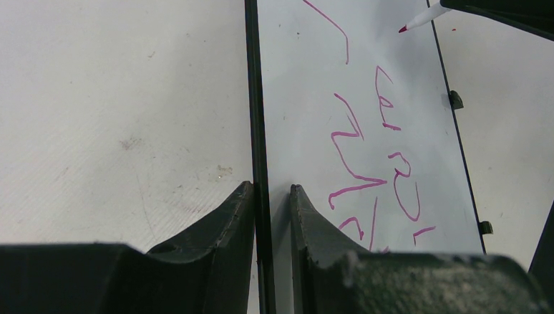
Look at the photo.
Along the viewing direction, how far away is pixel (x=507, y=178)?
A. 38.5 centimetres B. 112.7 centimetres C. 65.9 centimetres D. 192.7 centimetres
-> A
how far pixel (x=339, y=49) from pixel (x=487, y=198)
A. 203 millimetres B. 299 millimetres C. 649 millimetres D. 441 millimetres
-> B
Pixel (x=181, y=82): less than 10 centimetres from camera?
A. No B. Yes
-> A
